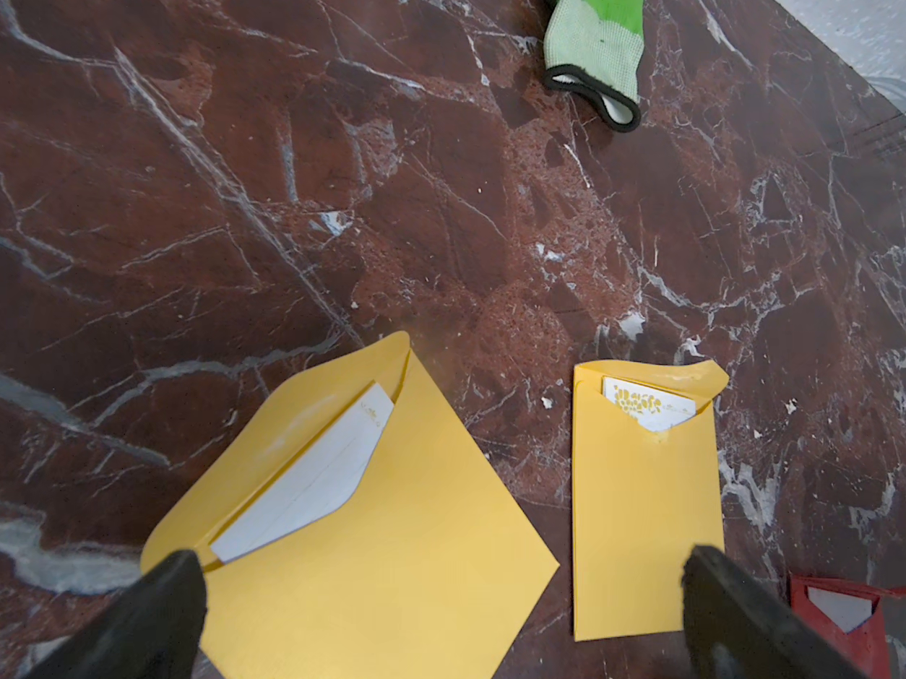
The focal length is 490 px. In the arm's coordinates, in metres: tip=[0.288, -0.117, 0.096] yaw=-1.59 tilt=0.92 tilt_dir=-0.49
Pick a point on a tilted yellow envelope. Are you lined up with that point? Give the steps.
Tilted yellow envelope: pixel (373, 578)
Where the gripper would land, going straight down: (317, 530)
Offset right in the image ≈ 0.021 m
Offset up in the image ≈ -0.016 m
Image right, in the arm's axes = (cos(yaw), sin(yaw)) = (cos(-1.59), sin(-1.59)) = (-0.019, -1.000)
Image up, in the arm's axes = (-sin(yaw), cos(yaw)) = (1.000, -0.019)
Move = offset right * image right + offset up * image up = 0.021 * (-0.019, -1.000) + (-0.016) * (1.000, -0.019) = (-0.016, -0.021) m
Target = tip + move = (0.288, -0.117) + (-0.016, -0.021) = (0.272, -0.138) m
Length of the move = sqrt((-0.016)^2 + (-0.021)^2) = 0.026 m
Lined up (within 0.02 m)? 0.026 >= 0.02, so no
